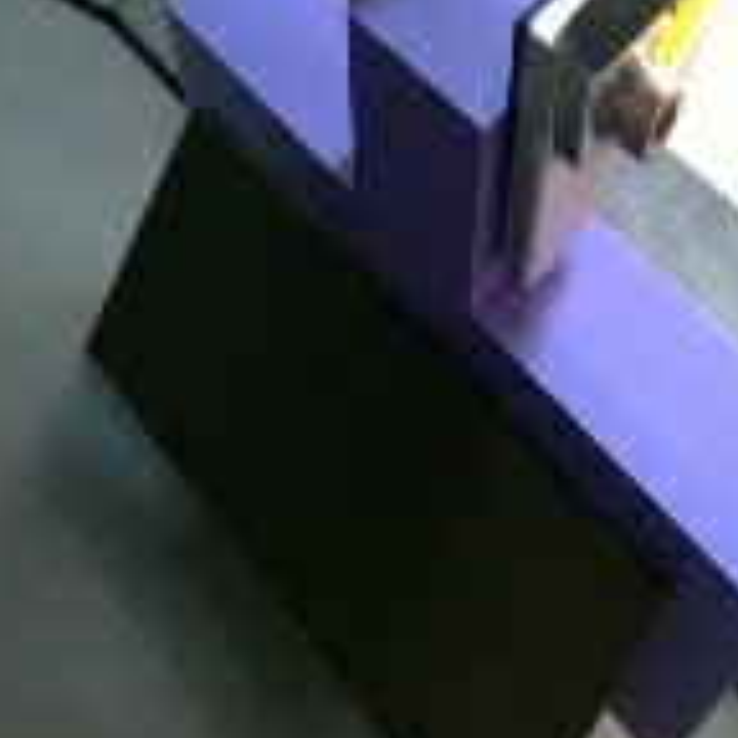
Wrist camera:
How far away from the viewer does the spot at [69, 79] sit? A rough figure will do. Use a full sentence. The camera sees the spot at [69, 79] at a depth of 0.34 m.
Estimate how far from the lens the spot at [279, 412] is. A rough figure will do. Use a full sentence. The spot at [279, 412] is at a depth of 0.16 m.
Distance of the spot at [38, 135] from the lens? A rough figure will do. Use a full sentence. The estimated depth of the spot at [38, 135] from the camera is 0.27 m.
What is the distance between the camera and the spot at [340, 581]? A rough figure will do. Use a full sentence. Relative to the camera, the spot at [340, 581] sits at a depth of 0.15 m.
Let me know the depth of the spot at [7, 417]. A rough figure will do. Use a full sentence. The spot at [7, 417] is at a depth of 0.15 m.
